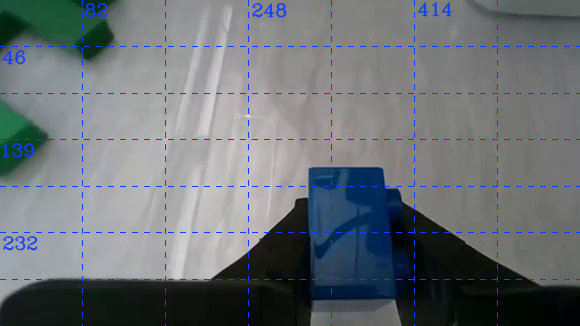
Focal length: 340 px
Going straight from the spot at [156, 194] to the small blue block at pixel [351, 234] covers 12.4 cm.
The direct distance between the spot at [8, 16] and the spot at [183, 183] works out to 14.9 cm.
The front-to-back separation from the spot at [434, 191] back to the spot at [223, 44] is 4.2 cm.
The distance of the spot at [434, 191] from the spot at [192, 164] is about 13.0 cm.
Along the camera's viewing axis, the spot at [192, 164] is 18.3 cm out.
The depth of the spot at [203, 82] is 20.6 cm.
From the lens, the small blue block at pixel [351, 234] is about 8.2 cm away.
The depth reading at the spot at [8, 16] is 20.6 cm.
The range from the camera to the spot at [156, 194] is 17.5 cm.
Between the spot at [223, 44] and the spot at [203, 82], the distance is 3.2 cm.
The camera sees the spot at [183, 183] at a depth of 17.8 cm.
